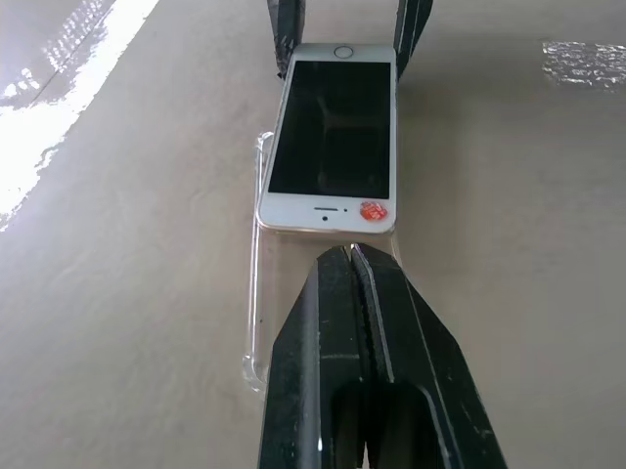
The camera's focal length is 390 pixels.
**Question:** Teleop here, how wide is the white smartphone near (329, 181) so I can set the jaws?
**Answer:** The white smartphone near (329, 181): about 0.053 m.

